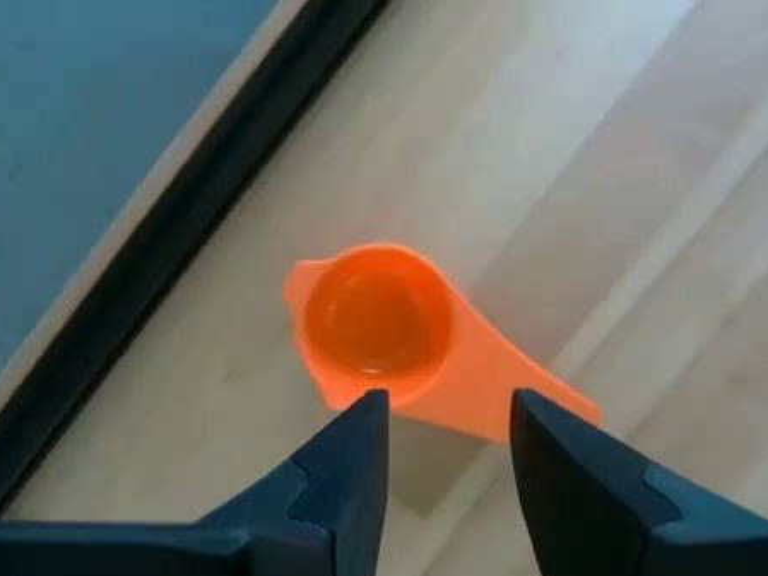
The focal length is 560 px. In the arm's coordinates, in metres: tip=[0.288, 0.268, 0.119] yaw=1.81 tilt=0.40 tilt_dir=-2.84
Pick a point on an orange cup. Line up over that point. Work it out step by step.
Orange cup: pixel (378, 325)
Going straight down, the gripper lands at: (431, 375)
Offset right in the image ≈ -0.021 m
Offset up in the image ≈ 0.020 m
Image right, in the arm's axes = (cos(yaw), sin(yaw)) = (cos(1.81), sin(1.81)) = (-0.237, 0.972)
Image up, in the arm's axes = (-sin(yaw), cos(yaw)) = (-0.972, -0.237)
Move = offset right × image right + offset up × image up = -0.021 × (-0.237, 0.972) + 0.020 × (-0.972, -0.237) = (-0.014, -0.025) m
New position = tip + move = (0.288, 0.268) + (-0.014, -0.025) = (0.274, 0.243) m
Distance to move = √((-0.014)² + (-0.025)²) = 0.029 m
Lined up before the move (within 0.02 m)? 0.029 ≥ 0.02, so no
